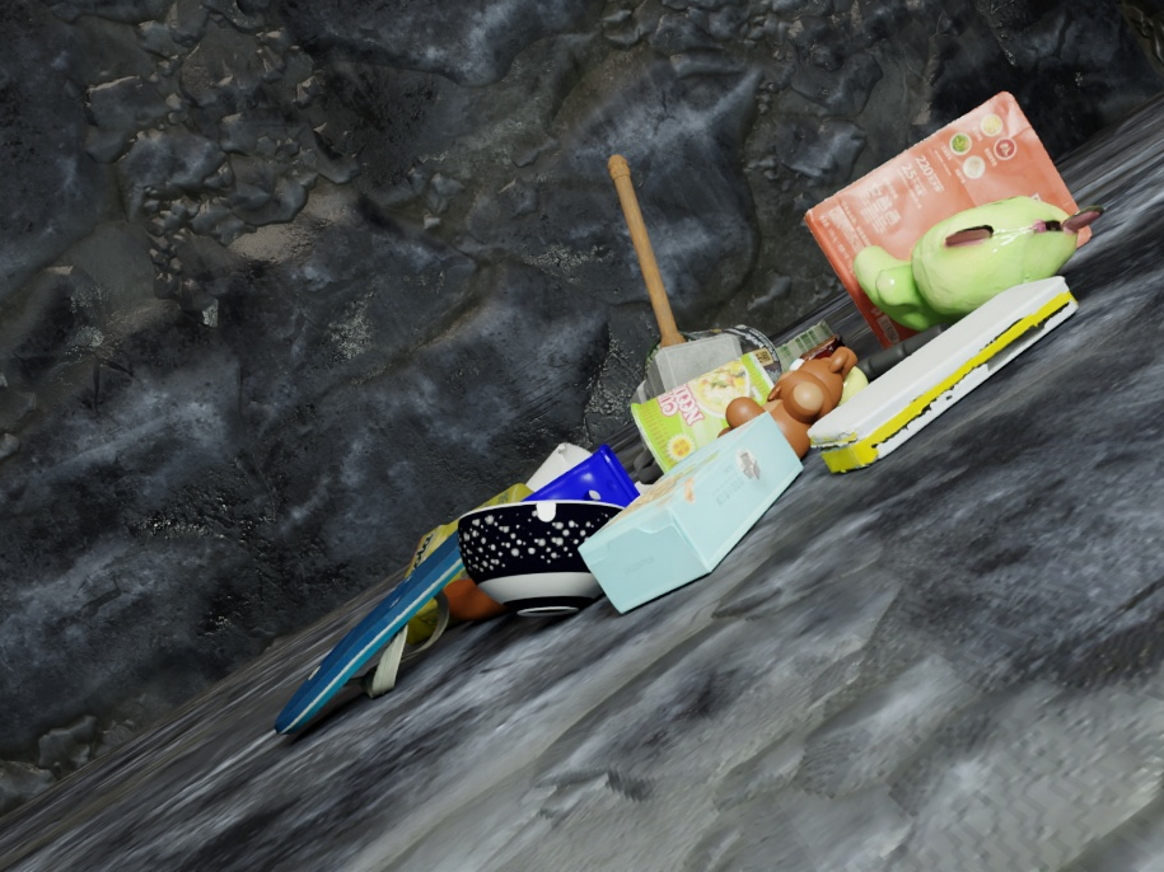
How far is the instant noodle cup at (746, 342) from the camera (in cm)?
131.1
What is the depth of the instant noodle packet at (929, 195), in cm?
110.5
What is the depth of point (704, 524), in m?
0.727
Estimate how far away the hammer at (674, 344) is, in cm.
118.3
